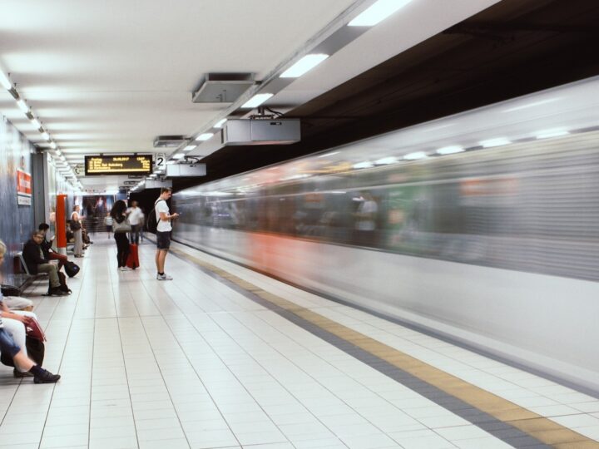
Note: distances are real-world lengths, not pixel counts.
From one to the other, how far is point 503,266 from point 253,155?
2086 cm

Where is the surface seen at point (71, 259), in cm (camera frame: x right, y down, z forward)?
(-631, 96, 1889)

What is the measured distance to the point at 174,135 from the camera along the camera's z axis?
15297mm

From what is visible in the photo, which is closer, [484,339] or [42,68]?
[484,339]

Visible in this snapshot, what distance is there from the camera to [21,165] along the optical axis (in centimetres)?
1315

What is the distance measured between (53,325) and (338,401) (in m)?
4.44

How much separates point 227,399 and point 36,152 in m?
13.4

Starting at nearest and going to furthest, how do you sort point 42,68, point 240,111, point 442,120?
point 442,120
point 42,68
point 240,111

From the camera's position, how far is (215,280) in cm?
1220

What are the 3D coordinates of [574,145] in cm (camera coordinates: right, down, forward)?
(195, -56, 484)

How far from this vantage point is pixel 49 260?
432 inches

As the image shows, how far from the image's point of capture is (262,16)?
6.16 meters

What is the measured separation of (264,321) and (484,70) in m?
5.49

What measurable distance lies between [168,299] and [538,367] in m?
5.90

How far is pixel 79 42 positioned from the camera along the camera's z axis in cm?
693

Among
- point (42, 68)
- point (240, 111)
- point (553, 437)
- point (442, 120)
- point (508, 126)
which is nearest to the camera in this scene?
point (553, 437)

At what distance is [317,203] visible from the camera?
1072 centimetres

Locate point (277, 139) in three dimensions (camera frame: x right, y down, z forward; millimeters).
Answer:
(-381, -1473, 11773)

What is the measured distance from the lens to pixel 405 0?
16.9 ft

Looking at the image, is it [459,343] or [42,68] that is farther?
[42,68]

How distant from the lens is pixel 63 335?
7.21 metres

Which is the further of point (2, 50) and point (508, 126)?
point (2, 50)

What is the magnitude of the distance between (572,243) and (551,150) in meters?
0.75
